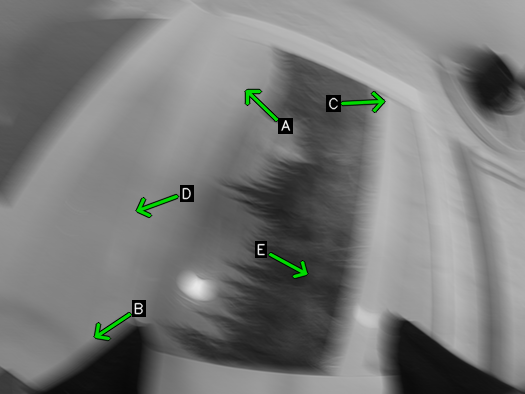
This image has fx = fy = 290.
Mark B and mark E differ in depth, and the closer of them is mark B.
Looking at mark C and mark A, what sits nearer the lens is mark A.
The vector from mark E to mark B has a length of 14.8 centimetres.
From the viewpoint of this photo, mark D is 18.5 centimetres away.
